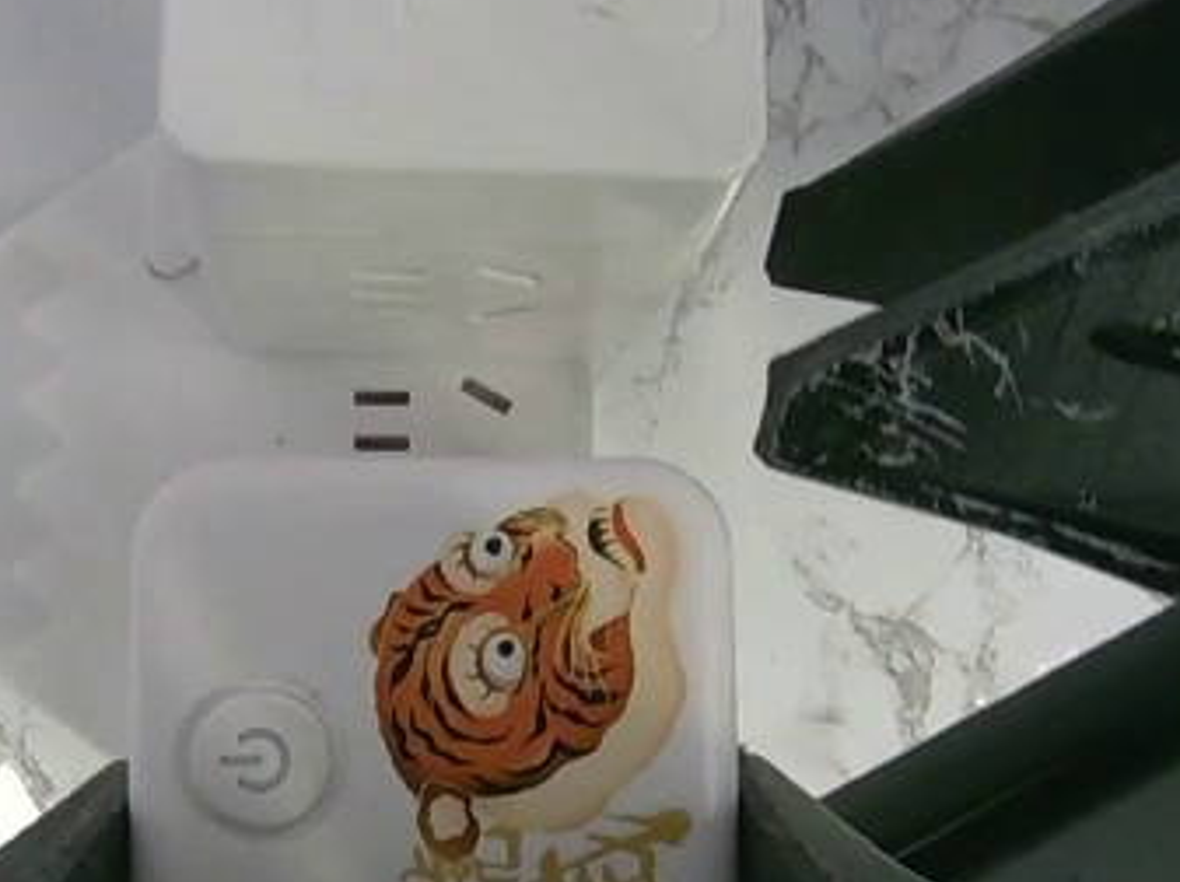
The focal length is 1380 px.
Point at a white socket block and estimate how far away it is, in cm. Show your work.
Location: (439, 684)
Edges: (131, 763), (733, 763)
Size in pixels = 733 - 131 = 602 px
Physical size ≈ 5.5 cm
Depth = focal length * physical size / size in pixels = 1380 * 5.5 / 602 = 12.6 cm
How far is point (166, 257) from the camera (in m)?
0.197
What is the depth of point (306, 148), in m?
0.130
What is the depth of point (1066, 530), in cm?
14.9
